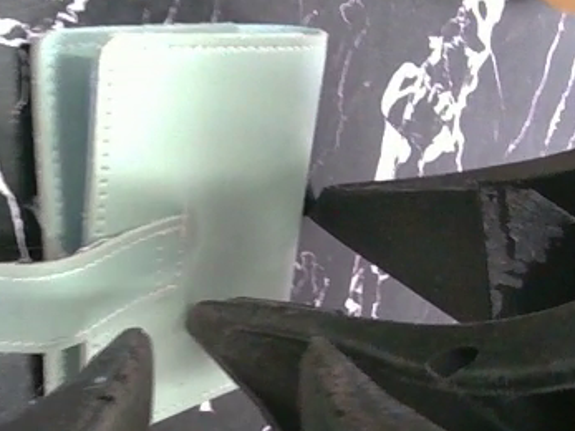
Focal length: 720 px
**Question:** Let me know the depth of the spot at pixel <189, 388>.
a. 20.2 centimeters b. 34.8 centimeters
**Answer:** a

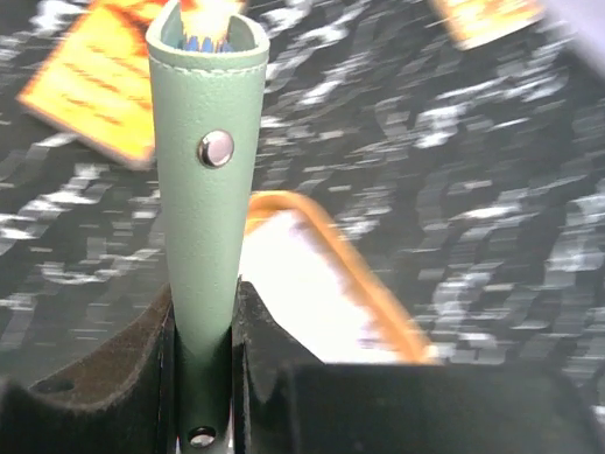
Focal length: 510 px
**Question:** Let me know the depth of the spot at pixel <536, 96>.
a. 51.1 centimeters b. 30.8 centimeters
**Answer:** a

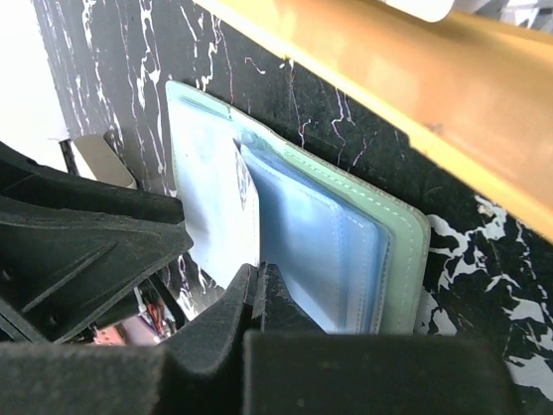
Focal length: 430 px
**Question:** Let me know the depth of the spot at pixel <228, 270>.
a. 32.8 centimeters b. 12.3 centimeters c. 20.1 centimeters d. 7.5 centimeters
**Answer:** c

